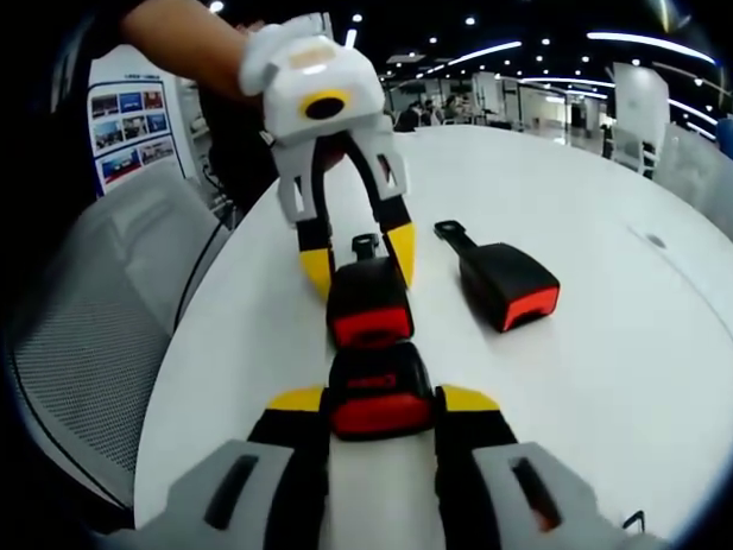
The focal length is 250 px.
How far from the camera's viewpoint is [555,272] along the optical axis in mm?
170

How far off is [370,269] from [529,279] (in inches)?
4.15

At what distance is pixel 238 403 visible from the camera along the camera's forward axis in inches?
5.20

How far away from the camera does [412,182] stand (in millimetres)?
412

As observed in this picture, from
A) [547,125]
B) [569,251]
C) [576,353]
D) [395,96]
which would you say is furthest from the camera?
[395,96]

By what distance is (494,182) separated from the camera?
1.192 feet

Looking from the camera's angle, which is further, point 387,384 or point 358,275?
point 358,275

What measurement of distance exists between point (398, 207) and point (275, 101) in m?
0.111

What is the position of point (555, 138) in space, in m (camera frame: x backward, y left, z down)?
(-3.675, -4.041, -3.004)

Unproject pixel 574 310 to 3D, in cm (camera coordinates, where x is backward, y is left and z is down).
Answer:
(-13.5, -15.1, 2.5)

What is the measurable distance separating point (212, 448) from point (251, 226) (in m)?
0.359

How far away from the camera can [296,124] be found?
4.53 inches

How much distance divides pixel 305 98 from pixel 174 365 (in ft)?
0.751

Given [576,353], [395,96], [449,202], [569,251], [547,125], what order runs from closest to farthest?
[576,353] → [569,251] → [449,202] → [547,125] → [395,96]

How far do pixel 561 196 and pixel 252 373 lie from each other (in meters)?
0.450

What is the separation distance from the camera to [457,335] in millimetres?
147

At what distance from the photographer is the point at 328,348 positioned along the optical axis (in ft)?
0.523

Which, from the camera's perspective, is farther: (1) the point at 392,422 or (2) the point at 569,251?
(2) the point at 569,251

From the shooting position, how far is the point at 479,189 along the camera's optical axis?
0.342 metres

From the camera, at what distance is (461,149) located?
616 millimetres

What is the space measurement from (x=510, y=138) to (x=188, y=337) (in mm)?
1109

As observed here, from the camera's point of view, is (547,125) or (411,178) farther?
(547,125)

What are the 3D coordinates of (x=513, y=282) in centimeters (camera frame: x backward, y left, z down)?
(-13.1, -8.7, 0.4)
